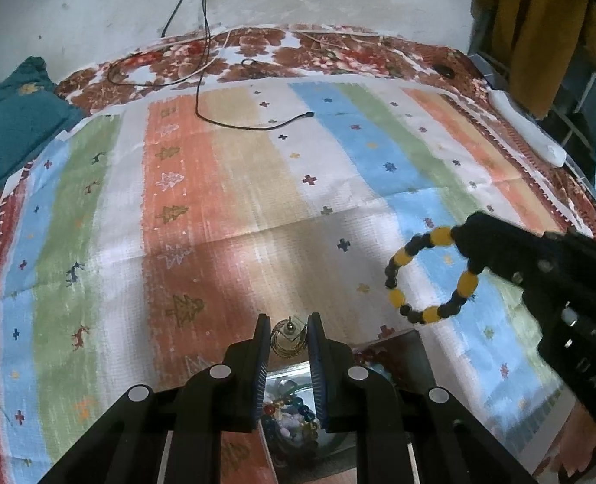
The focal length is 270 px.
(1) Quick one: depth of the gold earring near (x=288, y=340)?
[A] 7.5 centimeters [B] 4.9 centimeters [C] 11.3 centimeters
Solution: C
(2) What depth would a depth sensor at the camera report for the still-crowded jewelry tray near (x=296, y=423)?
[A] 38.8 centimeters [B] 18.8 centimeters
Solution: B
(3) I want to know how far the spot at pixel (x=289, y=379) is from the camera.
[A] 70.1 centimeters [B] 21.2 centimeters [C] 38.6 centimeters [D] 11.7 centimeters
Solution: B
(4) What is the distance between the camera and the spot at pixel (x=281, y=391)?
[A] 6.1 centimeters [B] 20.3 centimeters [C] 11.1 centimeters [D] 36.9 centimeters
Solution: B
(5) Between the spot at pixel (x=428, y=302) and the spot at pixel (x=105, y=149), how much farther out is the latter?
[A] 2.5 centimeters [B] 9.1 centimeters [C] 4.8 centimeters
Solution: B
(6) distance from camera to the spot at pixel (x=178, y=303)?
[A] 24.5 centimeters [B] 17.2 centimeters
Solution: A
